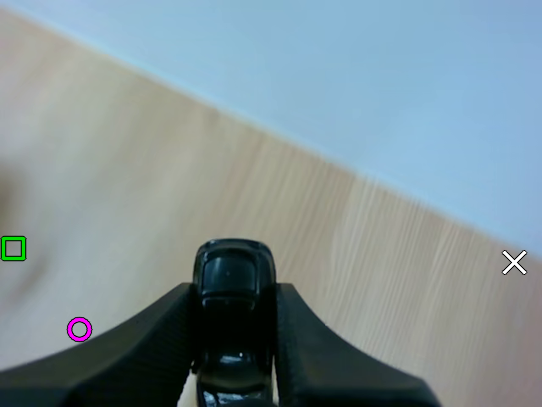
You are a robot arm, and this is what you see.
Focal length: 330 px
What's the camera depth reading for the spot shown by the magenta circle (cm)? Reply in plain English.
The distance between the lens and the spot shown by the magenta circle is 22.3 cm.
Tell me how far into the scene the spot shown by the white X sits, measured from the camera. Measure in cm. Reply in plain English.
The camera is separated from the spot shown by the white X by 27.5 cm.
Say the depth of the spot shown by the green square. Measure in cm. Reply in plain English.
The spot shown by the green square has a depth from the camera of 23.2 cm.
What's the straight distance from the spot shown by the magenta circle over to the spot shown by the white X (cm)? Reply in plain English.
The distance of the spot shown by the magenta circle from the spot shown by the white X is about 34.3 cm.
